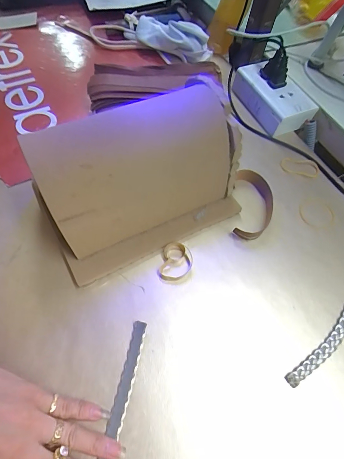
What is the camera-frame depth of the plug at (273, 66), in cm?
41.1
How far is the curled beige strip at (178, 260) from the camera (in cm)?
30.7
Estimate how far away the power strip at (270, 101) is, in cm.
43.4
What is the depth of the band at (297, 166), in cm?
39.5
